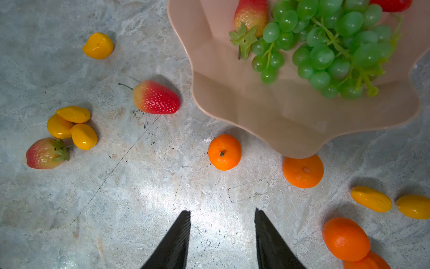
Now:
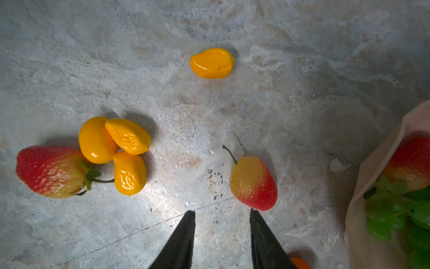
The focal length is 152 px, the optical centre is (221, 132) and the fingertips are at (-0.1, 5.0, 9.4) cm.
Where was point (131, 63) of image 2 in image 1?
[65, 78]
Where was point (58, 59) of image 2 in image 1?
[32, 99]
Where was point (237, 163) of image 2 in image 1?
[134, 89]
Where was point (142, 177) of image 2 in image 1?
[90, 134]
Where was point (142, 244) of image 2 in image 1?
[114, 183]
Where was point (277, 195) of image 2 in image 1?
[182, 99]
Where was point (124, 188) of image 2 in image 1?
[81, 144]
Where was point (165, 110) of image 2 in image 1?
[92, 91]
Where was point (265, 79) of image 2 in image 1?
[138, 35]
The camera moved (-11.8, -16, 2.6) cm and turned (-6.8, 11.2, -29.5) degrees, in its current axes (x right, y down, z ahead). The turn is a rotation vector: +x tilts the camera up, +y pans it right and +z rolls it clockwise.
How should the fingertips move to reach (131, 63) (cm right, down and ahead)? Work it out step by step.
Same point in image 1: (65, 78)
Lens distortion: small
With the camera's turn undone = (65, 78) rotated by (6.8, -11.2, 29.5) degrees = (44, -67)
Shift in y = -67 - 63 = -130 px
Pixels from centre = -67 - 132 = -199 px
Depth = (focal length * move down - pixels from centre * move ahead) / shift = (152 * (-16) - (-199) * 2.6) / (-130) = (-2432 - (-517.4)) / (-130) = -1914.6 / (-130) = 14.7 cm
Right of the camera: about -8.7 cm
Down from the camera: about -6.3 cm
From the fingertips = (right, down, depth) - fingertips = (-8.7, -6.3, 14.7) - (-0.1, 5.0, 9.4) = (-8.6, -11.3, 5.3) cm
Is that point where the fingertips would close? no
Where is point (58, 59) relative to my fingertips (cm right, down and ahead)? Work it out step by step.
Same point in image 1: (32, 99)
Lens distortion: small
With the camera's turn undone = (32, 99) rotated by (6.8, -11.2, 29.5) degrees = (-22, -74)
Shift in y = -74 - 59 = -133 px
Pixels from centre = -74 - 132 = -206 px
Depth = (focal length * move down - pixels from centre * move ahead) / shift = (152 * (-16) - (-206) * 2.6) / (-133) = (-2432 - (-535.6)) / (-133) = -1896.4 / (-133) = 14.3 cm
Right of the camera: about -15.4 cm
Down from the camera: about -6.4 cm
From the fingertips = (right, down, depth) - fingertips = (-15.4, -6.4, 14.3) - (-0.1, 5.0, 9.4) = (-15.3, -11.4, 4.9) cm
Is that point where the fingertips would close? no
